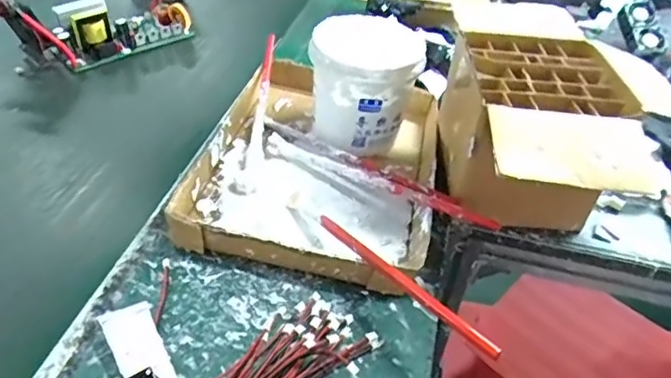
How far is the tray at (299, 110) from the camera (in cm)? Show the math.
Opposite edges: (168, 200), (427, 255)
True size ≈ 28.9 cm
Size in pixels = √((427 - 168)² + (255 - 200)²) = 265 px
Focal length ≈ 550 px
Depth = focal length × true size / size in pixels = 550 × 28.9 / 265 = 60.0 cm
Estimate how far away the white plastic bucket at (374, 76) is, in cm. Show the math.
Opposite edges: (364, 14), (364, 155)
True size ≈ 16.1 cm
Size in pixels = 155 - 14 = 141 px
Depth = focal length × true size / size in pixels = 550 × 16.1 / 141 = 62.8 cm
